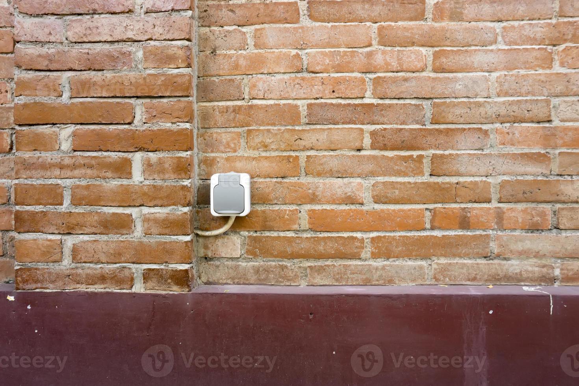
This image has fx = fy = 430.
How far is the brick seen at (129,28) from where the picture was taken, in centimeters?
Approximately 76.7 centimeters
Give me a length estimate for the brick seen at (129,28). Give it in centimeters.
Approximately 22.2 centimeters
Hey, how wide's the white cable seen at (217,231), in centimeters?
Approximately 1.0 centimeters
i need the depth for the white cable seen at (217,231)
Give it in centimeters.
Approximately 79.7 centimeters
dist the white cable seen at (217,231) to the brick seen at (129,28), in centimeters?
Approximately 39.7 centimeters
